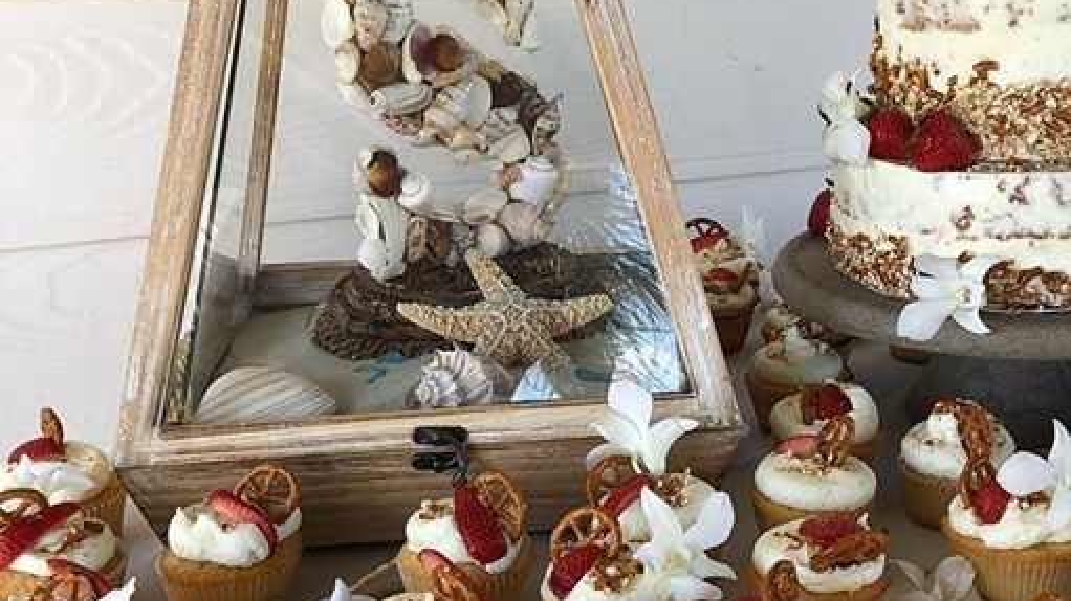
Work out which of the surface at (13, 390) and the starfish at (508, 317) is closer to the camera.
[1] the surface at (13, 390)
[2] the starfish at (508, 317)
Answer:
2
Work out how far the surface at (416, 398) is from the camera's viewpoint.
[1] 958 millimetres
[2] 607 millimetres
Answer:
1
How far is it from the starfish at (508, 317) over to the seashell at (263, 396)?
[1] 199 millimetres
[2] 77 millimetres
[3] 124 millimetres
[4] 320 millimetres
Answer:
3
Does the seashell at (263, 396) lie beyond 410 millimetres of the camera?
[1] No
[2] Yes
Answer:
2
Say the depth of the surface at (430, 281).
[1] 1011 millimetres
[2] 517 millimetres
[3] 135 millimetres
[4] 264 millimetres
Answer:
1
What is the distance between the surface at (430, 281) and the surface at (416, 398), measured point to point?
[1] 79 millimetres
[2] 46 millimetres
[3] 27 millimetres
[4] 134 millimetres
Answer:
1
